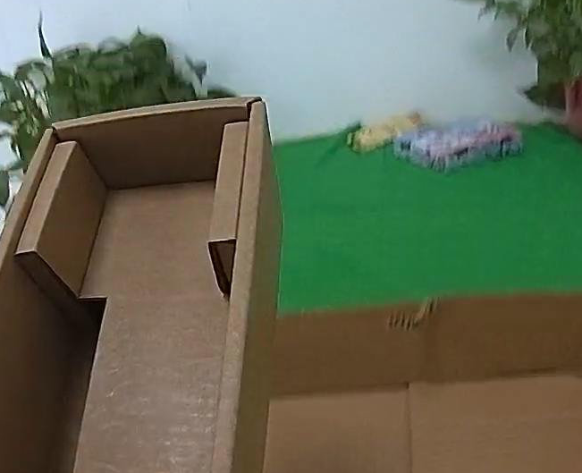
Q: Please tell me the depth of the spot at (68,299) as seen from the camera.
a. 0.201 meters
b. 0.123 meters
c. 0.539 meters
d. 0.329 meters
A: a
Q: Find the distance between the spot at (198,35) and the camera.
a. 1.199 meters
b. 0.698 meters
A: a
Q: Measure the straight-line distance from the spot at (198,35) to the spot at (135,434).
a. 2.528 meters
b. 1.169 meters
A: b
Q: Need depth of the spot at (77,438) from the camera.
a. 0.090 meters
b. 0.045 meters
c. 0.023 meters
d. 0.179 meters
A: d
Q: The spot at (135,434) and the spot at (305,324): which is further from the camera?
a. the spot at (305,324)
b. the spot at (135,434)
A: a
